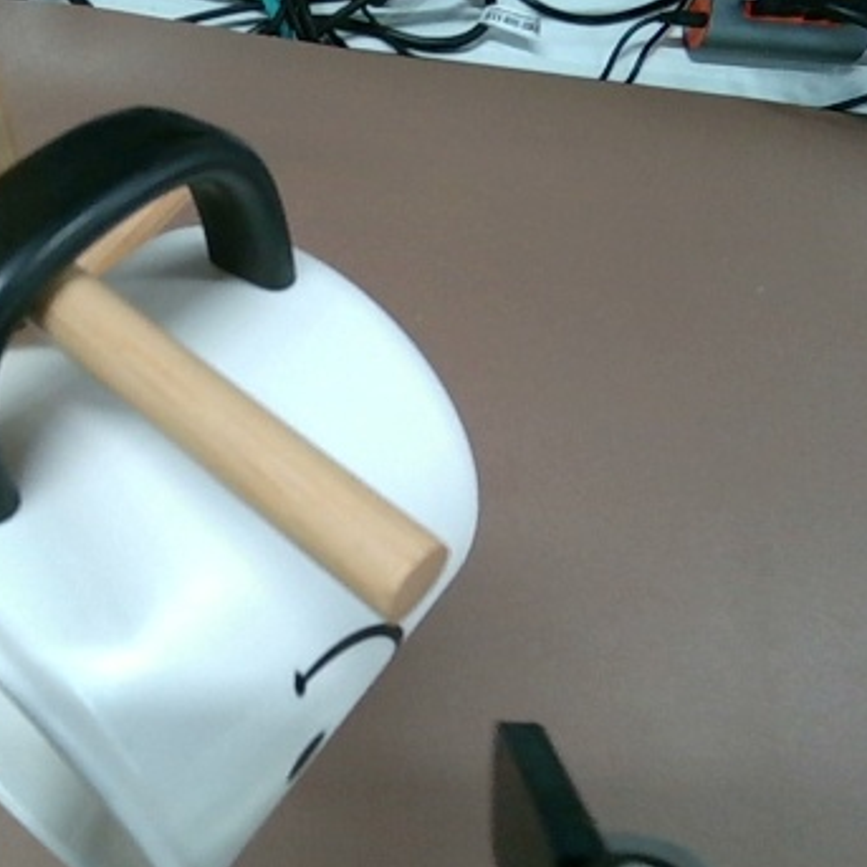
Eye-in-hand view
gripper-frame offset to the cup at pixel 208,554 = left: 0.1 centimeters, up: 4.5 centimeters, back: 2.6 centimeters
